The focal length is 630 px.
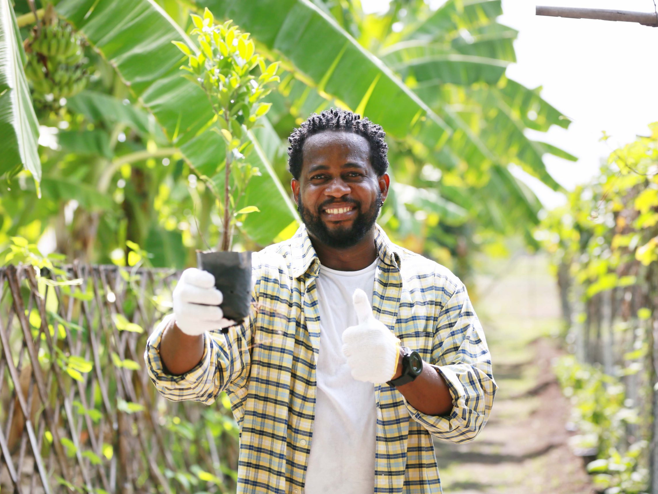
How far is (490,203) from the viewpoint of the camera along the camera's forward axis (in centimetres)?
866

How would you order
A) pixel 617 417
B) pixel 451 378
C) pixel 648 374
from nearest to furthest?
pixel 451 378 < pixel 648 374 < pixel 617 417

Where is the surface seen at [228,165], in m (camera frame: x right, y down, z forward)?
(-0.24, -0.20, 1.50)

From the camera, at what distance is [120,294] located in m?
3.05

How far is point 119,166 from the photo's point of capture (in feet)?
15.4

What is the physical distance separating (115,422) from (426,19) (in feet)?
17.5

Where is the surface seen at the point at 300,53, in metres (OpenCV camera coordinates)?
(-0.15, -1.02, 3.29)

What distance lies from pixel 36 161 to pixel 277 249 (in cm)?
93

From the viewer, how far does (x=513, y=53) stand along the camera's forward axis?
6632 mm

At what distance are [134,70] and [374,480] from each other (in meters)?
2.07

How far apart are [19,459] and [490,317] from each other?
20.3 m

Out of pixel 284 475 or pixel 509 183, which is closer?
pixel 284 475

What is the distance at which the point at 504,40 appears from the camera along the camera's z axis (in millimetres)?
6581

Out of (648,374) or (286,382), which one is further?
(648,374)

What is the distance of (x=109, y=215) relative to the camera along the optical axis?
515 centimetres

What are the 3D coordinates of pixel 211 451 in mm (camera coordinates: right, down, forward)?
(-738, 1285, 3933)

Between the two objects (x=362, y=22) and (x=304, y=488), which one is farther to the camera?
(x=362, y=22)

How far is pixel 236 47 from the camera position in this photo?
1.53 metres

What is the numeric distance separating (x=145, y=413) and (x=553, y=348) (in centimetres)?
1090

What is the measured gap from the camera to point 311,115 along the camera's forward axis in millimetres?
1859

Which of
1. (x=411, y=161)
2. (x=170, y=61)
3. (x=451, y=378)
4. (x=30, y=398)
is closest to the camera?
(x=451, y=378)

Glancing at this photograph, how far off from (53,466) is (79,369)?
428 mm

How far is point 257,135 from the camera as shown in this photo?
3473 millimetres
